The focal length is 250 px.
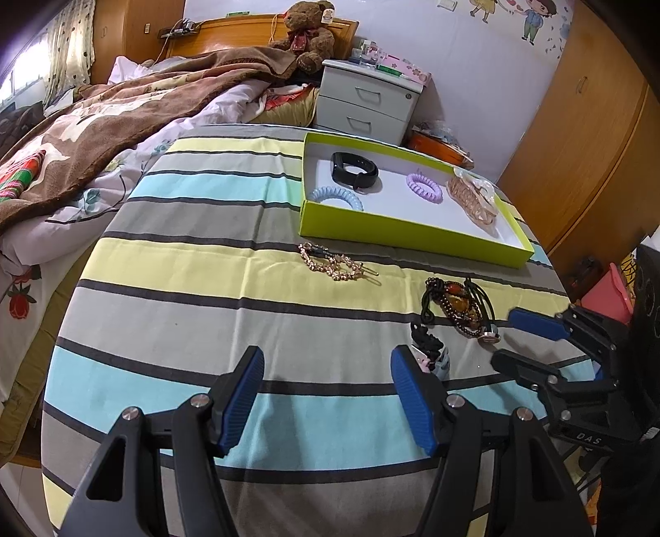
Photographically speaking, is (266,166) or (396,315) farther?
(266,166)

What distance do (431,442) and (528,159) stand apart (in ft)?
4.55

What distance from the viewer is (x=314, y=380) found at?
13.9cm

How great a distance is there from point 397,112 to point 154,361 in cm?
104.9

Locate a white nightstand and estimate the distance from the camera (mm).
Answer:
(367,99), 792 mm

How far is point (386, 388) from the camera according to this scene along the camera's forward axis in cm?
14.4

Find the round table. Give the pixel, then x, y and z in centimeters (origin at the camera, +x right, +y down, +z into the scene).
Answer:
[186,289], at (-9.5, 0.3, 15.4)

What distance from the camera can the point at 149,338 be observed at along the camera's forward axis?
0.422ft

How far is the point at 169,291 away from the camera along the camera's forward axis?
150 millimetres

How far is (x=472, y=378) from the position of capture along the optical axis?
158 millimetres

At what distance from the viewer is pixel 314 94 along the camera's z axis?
84.8 centimetres

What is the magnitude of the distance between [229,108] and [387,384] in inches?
27.13

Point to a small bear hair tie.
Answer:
(431, 352)

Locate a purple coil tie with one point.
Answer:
[425, 187]

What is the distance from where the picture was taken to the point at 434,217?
26.1 centimetres

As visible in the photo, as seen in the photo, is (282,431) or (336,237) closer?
(282,431)

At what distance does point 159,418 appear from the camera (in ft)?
0.22

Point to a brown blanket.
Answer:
[104,124]

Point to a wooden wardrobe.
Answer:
(578, 124)

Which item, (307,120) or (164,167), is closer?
(164,167)

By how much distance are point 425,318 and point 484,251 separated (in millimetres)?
116

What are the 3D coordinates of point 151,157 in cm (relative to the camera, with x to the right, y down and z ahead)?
(-33.6, -24.3, 35.6)

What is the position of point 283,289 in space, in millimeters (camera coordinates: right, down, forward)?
(-29, 4, 170)
